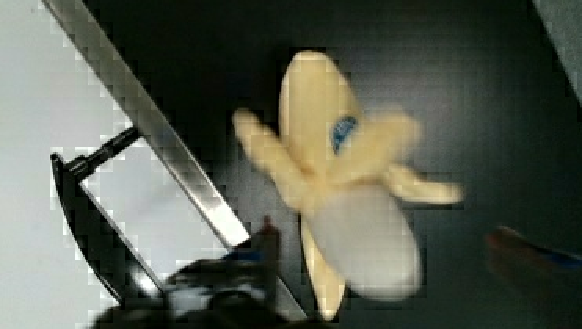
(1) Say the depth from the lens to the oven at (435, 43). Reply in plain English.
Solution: The camera is 35.7 centimeters from the oven at (435, 43).
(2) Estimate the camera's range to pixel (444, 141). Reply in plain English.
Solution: 37.2 centimeters.
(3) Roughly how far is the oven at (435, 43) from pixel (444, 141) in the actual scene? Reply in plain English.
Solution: Somewhere around 7.5 centimeters.
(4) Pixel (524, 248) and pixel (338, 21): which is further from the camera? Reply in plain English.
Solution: Pixel (338, 21) is the farther one.
